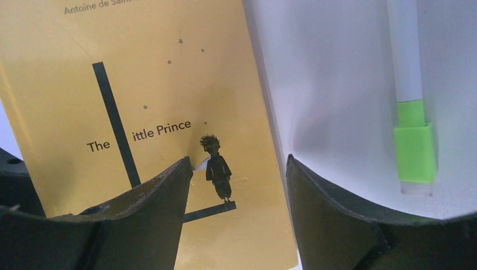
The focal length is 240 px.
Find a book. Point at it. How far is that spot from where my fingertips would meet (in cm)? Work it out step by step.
Where the fingertips would meet: at (237, 162), depth ≈ 14.9 cm
Book: at (130, 73), depth ≈ 14.9 cm
Forward = object depth - fingertip depth = 14.9 - 14.9 = 0.0 cm
Right of the fingertips ≈ -6.7 cm
Down from the fingertips ≈ -5.5 cm
Straight-line distance = √(forward² + right² + down²) = √(0.0² + (-6.7)² + (-5.5)²) = 8.7 cm
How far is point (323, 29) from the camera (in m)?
0.125
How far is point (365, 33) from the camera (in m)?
0.112
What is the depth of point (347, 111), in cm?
12.7
